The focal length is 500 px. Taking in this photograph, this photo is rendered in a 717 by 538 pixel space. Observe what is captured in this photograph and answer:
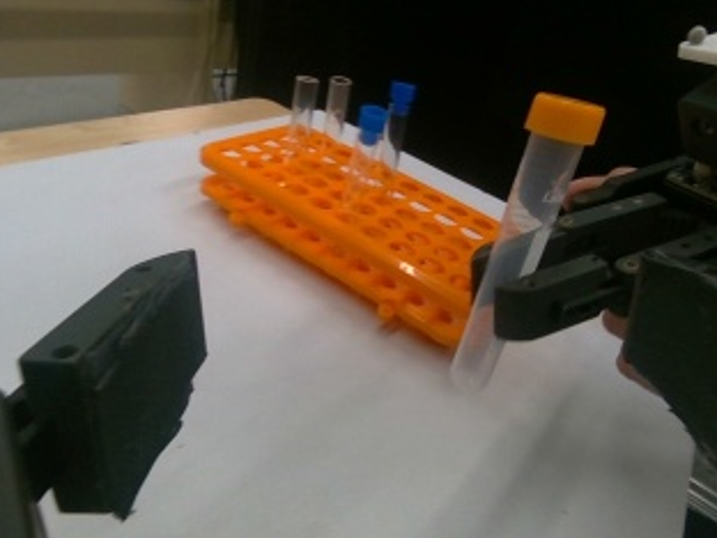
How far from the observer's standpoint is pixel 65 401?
0.068m

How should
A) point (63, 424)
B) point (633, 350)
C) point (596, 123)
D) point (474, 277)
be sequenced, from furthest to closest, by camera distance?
1. point (474, 277)
2. point (596, 123)
3. point (633, 350)
4. point (63, 424)

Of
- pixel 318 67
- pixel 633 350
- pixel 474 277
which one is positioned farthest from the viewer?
pixel 318 67

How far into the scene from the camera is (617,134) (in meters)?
0.981

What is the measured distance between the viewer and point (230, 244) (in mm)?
367

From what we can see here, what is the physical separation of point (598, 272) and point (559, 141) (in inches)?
1.92

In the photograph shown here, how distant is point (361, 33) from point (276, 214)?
3.516 ft

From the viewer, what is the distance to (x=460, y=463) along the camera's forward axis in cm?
25.9

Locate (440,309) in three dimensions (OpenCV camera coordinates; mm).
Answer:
(53, 26, 323)

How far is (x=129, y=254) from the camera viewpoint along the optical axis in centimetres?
33.3

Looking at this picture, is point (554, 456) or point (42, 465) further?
point (554, 456)

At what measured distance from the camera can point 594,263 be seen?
0.557 ft

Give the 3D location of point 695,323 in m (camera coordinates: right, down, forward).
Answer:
(0.051, 0.008, 0.075)

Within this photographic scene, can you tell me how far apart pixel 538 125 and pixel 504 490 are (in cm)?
18.8

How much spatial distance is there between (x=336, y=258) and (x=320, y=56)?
46.86 inches

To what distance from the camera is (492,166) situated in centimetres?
116.4

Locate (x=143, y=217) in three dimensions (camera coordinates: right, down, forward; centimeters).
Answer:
(-15.9, -3.8, 37.0)

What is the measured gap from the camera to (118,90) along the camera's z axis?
2019 millimetres

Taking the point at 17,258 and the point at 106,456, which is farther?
the point at 17,258

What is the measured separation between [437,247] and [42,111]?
205.7 cm

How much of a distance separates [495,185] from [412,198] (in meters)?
0.848

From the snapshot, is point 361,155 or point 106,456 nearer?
point 106,456

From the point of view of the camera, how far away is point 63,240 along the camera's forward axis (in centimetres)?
32.8
